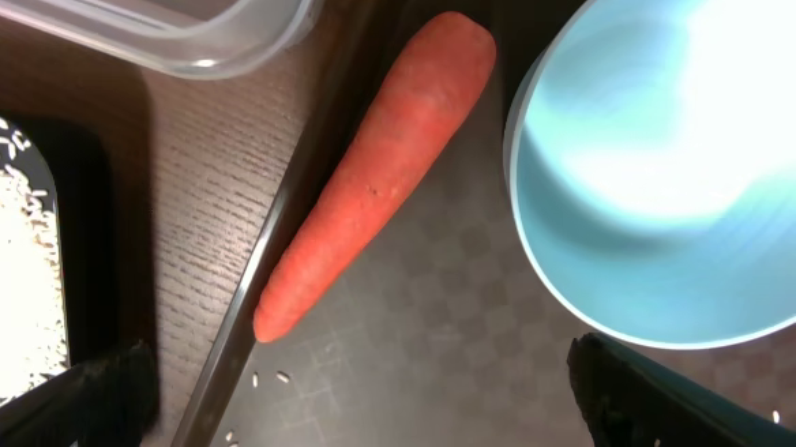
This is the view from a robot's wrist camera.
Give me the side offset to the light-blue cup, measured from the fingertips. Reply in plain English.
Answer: 0.110 m right or so.
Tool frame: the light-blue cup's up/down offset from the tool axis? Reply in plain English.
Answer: That's 0.023 m up, gripper frame.
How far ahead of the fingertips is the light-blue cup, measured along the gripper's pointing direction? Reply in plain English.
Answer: 0.091 m ahead.
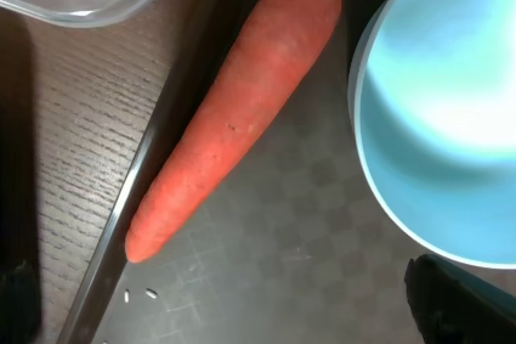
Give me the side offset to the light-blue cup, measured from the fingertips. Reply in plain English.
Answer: 0.110 m right or so.
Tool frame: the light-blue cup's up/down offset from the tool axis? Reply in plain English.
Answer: That's 0.024 m up, gripper frame.
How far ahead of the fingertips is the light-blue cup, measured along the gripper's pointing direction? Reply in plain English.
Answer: 0.091 m ahead.
